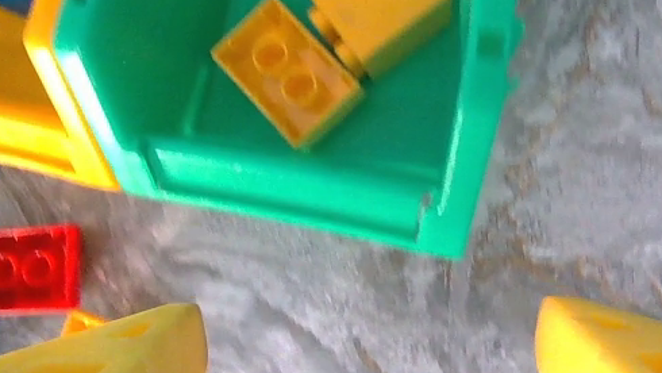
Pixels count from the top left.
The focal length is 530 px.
**Question:** Should you shift left or right to be lined up with the red lego?
A) right
B) left
**Answer:** B

**Question:** What translation, sideways and vertical only, points the jaws at the yellow brick seen at <383, 3>?
A) 0.2in right; 1.3in down
B) 0.2in right; 1.3in up
**Answer:** B

**Question:** In gripper-forward terms, how far away is the yellow brick seen at <383, 3> from the tips?
A) 4.2in
B) 8.2in
**Answer:** A

**Question:** How far must you still advance to be level with the red lego?
A) 2.5in
B) 3.6in
**Answer:** B

